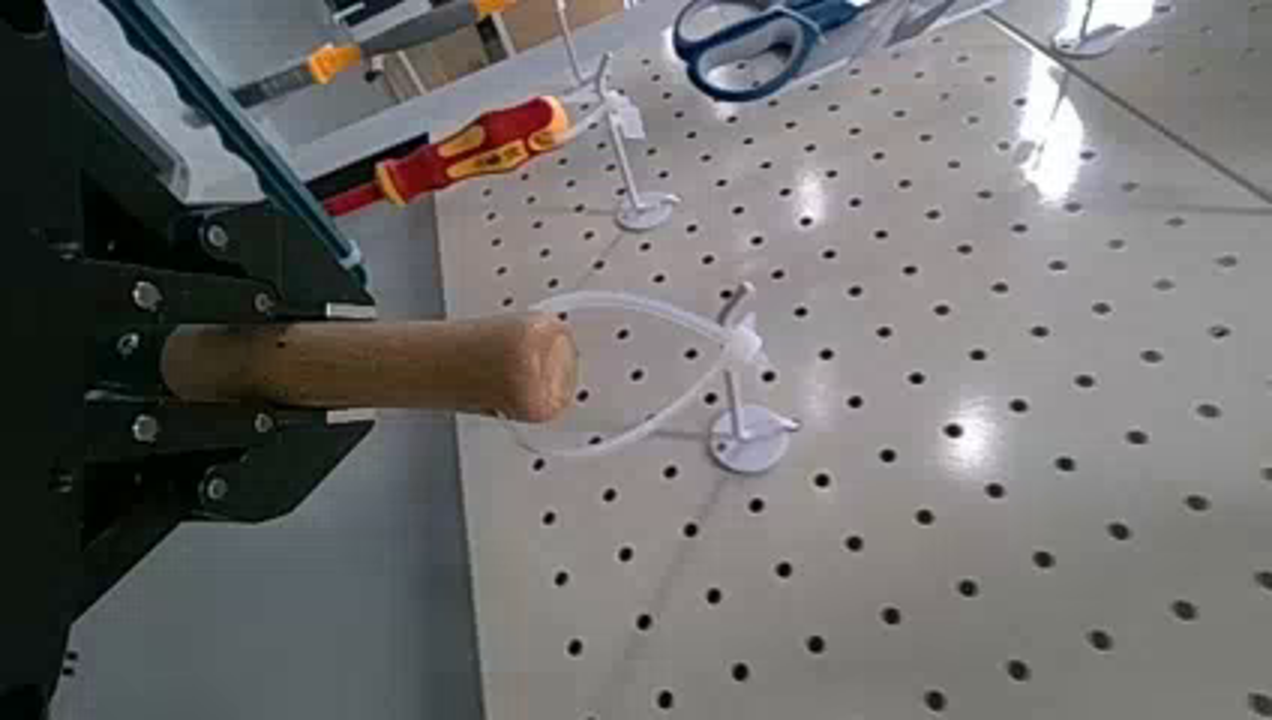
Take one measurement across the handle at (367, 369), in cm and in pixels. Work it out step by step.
Real size ≈ 1.4 cm
Edges: (367, 322), (367, 406)
Size in the image = 406 - 322 = 84 px
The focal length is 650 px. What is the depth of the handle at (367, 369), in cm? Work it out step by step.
Depth = focal length · real size / size in the image = 650 · 1.4 / 84 = 10.8 cm
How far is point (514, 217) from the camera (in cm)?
43.1
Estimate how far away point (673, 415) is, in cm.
30.5
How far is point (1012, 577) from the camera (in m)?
0.229
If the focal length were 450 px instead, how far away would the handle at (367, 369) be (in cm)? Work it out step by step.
Depth = focal length · real size / size in the image = 450 · 1.4 / 84 = 7.5 cm
